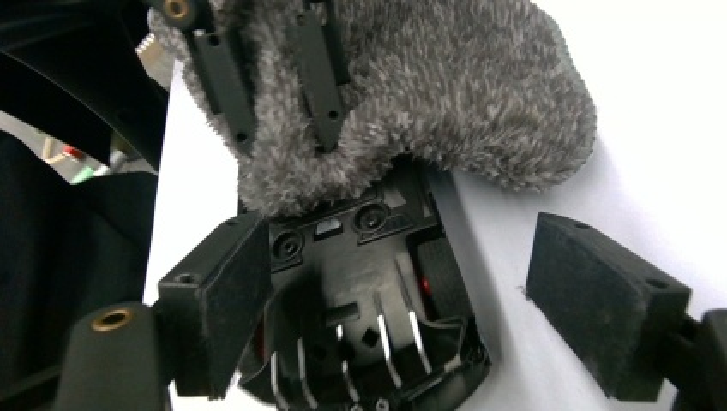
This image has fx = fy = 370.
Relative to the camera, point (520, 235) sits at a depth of 13 centimetres.
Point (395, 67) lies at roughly 12 centimetres from the camera.
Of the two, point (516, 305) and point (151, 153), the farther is point (151, 153).
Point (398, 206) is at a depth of 11 centimetres.
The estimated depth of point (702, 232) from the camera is 12 centimetres.
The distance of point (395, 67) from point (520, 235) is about 7 centimetres.
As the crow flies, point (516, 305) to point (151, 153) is 46 centimetres.
